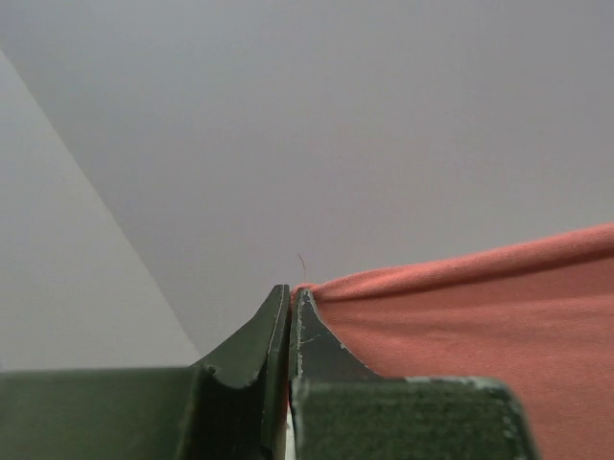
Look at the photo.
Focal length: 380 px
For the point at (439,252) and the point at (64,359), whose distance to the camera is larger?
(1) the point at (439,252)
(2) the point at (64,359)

1

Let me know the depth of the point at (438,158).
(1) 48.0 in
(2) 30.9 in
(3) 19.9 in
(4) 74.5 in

3

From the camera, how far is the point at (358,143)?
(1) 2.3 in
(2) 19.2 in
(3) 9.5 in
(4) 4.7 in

2

